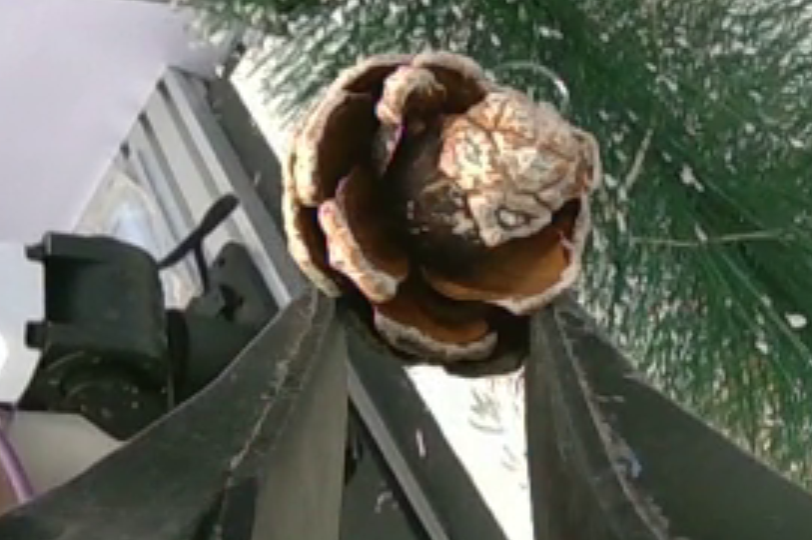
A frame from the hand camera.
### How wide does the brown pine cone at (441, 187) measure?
Maybe 34 mm.

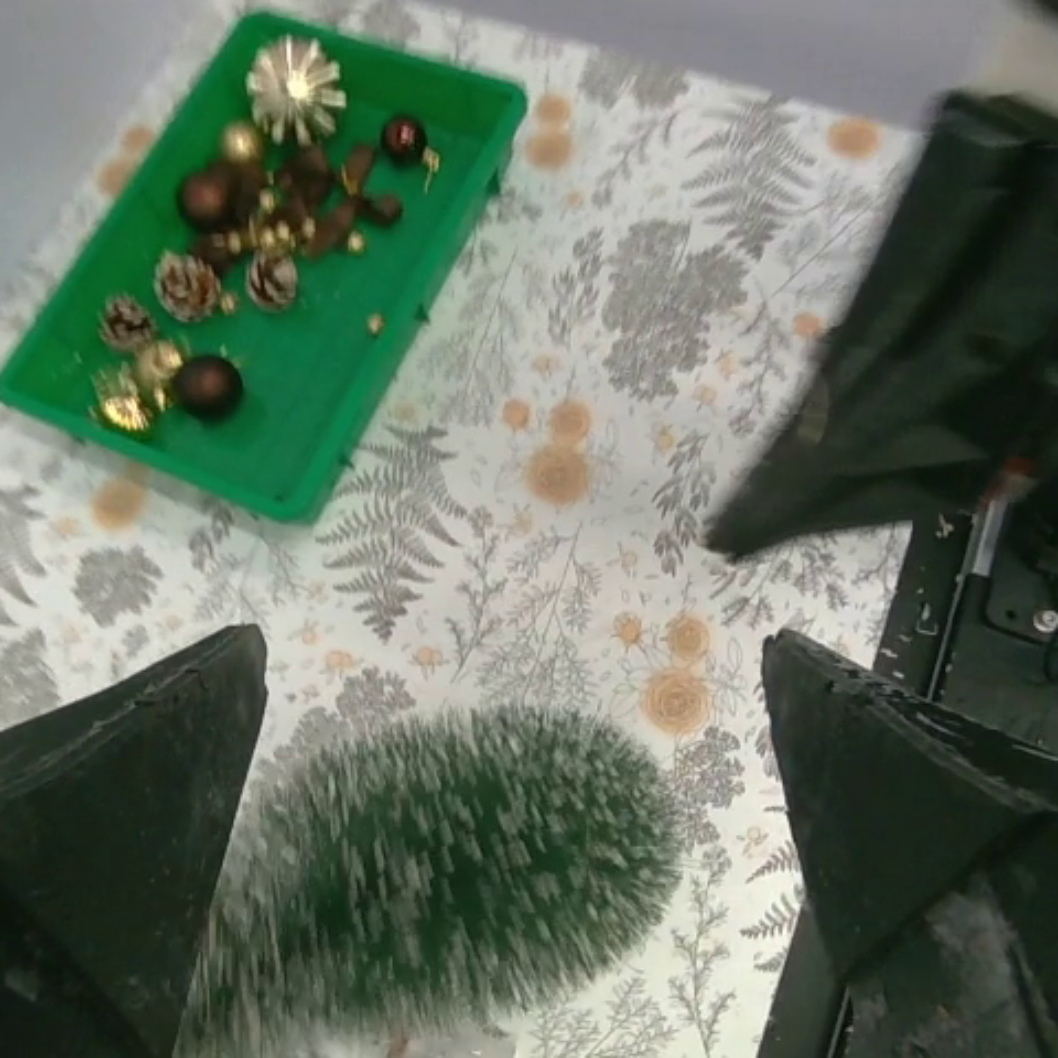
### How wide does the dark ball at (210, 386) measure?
Maybe 47 mm.

